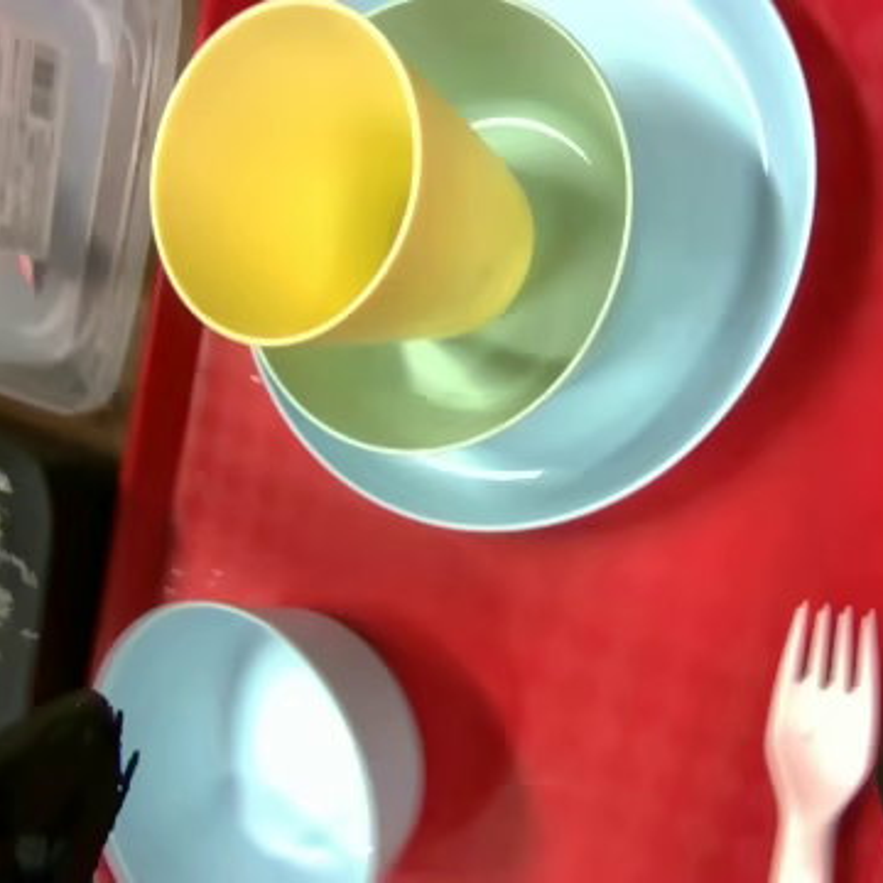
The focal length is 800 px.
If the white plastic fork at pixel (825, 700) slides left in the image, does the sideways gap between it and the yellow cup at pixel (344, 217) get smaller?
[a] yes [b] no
a
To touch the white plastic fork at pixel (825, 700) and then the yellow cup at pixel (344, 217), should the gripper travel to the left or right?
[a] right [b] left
b
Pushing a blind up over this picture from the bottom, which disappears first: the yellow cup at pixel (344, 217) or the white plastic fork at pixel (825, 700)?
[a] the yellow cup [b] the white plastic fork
b
